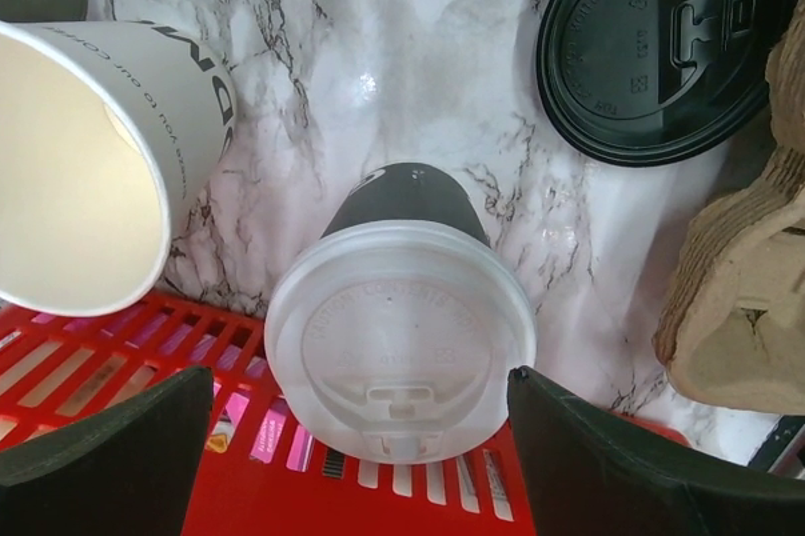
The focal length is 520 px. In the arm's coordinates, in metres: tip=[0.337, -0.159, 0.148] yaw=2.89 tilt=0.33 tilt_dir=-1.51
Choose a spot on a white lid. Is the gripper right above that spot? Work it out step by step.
White lid: pixel (399, 326)
Going straight down, the gripper lands at: (366, 346)
Error right in the image: about 0.010 m
Error up in the image: about 0.009 m
Image right, in the arm's axes = (cos(yaw), sin(yaw)) = (cos(2.89), sin(2.89)) = (-0.969, 0.249)
Image up, in the arm's axes = (-sin(yaw), cos(yaw)) = (-0.249, -0.969)
Move = error right * image right + error up * image up = 0.010 * (-0.969, 0.249) + 0.009 * (-0.249, -0.969) = (-0.012, -0.006) m
Target = tip + move = (0.337, -0.159) + (-0.012, -0.006) = (0.325, -0.165) m
Distance to move = sqrt((-0.012)^2 + (-0.006)^2) = 0.013 m
Lined up (within 0.02 m)? 0.013 < 0.02, so yes
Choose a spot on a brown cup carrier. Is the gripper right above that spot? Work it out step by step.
Brown cup carrier: pixel (729, 340)
Going straight down, the gripper lands at: (366, 346)
Error right in the image: about 0.160 m
Error up in the image: about -0.046 m
Image right, in the arm's axes = (cos(yaw), sin(yaw)) = (cos(2.89), sin(2.89)) = (-0.969, 0.249)
Image up, in the arm's axes = (-sin(yaw), cos(yaw)) = (-0.249, -0.969)
Move = error right * image right + error up * image up = 0.160 * (-0.969, 0.249) + (-0.046) * (-0.249, -0.969) = (-0.144, 0.084) m
Target = tip + move = (0.337, -0.159) + (-0.144, 0.084) = (0.193, -0.075) m
Distance to move = sqrt((-0.144)^2 + 0.084^2) = 0.167 m
Lined up (within 0.02 m)? 0.167 >= 0.02, so no
